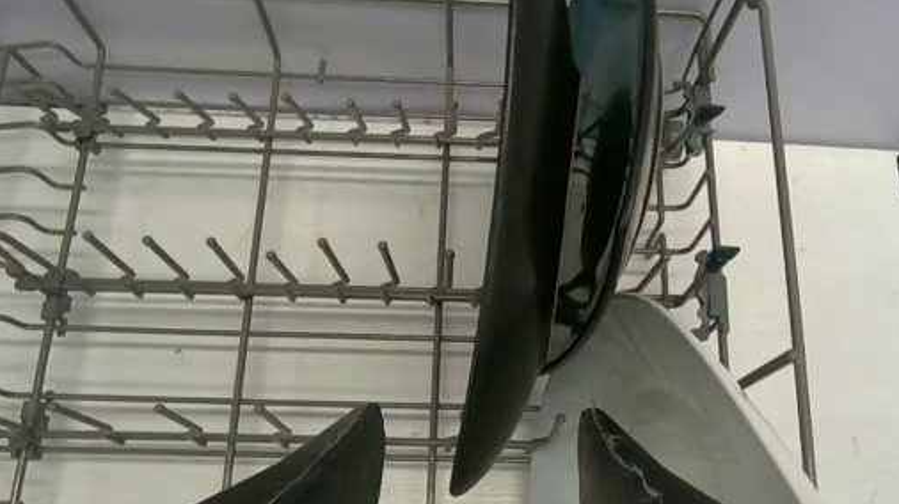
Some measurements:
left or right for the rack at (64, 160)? Going by the photo, left.
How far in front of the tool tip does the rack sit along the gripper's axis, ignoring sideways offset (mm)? The rack is 284 mm ahead.
